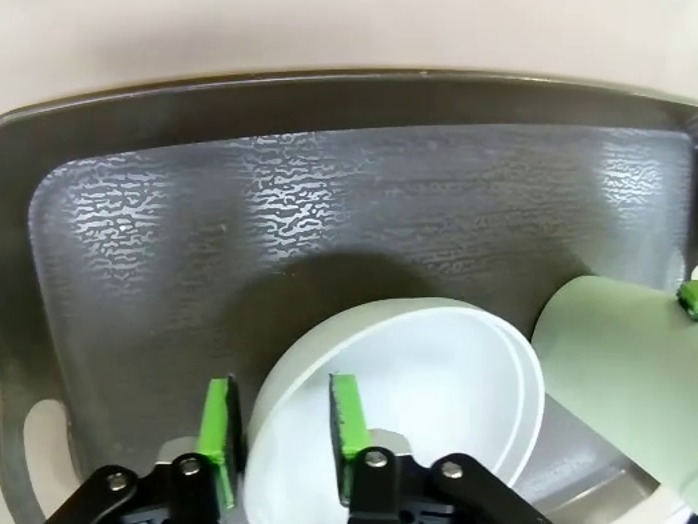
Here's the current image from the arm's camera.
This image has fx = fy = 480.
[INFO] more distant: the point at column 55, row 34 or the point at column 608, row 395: The point at column 608, row 395.
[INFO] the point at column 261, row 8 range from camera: 15.4 cm.
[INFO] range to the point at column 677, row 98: 19.9 cm.
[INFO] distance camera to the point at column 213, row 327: 17.4 cm.
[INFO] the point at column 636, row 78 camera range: 21.9 cm.
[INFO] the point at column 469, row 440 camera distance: 18.8 cm.
